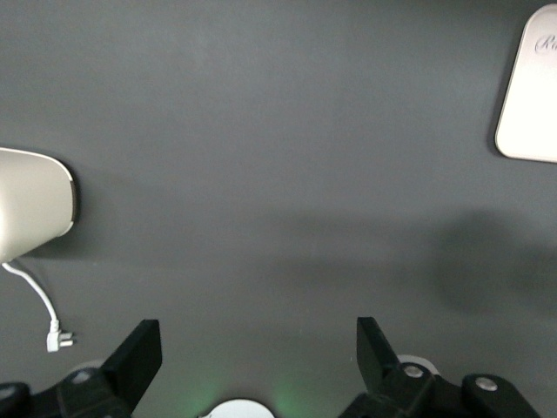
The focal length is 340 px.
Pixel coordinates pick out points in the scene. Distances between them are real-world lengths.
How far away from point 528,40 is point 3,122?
815mm

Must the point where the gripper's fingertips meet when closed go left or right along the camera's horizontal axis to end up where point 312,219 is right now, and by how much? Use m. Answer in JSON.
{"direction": "right", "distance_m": 0.064}

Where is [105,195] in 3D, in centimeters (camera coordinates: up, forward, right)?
(2.9, 55.8, -29.2)

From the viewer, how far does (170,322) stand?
2.050 ft

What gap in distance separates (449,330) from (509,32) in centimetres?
51.7

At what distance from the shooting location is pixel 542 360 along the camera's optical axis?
2.184ft

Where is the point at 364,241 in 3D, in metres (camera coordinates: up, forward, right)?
(-0.051, 0.591, 0.145)

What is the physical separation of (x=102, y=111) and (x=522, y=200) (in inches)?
28.04

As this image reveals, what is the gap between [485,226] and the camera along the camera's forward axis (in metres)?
0.589

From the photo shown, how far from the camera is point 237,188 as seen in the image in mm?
560

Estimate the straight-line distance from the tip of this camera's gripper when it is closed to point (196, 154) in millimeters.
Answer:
429

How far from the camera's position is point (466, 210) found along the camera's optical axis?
0.580 metres

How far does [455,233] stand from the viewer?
0.591 meters

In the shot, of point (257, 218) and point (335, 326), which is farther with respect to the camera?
point (335, 326)

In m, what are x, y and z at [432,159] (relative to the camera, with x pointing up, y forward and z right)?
(0.087, 0.555, 0.249)

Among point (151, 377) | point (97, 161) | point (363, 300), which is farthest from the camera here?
point (363, 300)

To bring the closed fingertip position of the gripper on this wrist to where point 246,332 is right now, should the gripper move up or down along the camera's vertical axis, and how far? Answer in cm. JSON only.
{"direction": "down", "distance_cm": 16.3}

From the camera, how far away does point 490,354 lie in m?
0.660

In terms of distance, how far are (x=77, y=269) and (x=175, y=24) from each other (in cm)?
44.0

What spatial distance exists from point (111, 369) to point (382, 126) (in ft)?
1.689

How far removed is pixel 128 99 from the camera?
0.518 metres

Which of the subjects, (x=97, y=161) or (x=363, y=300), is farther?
(x=363, y=300)

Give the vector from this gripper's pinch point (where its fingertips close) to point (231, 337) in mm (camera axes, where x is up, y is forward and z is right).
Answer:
(-173, 472, -83)

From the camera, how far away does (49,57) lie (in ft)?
1.639

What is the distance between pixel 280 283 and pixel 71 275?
1.220ft

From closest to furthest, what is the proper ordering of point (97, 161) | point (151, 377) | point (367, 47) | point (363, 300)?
1. point (151, 377)
2. point (367, 47)
3. point (97, 161)
4. point (363, 300)

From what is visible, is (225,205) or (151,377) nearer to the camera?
(151,377)
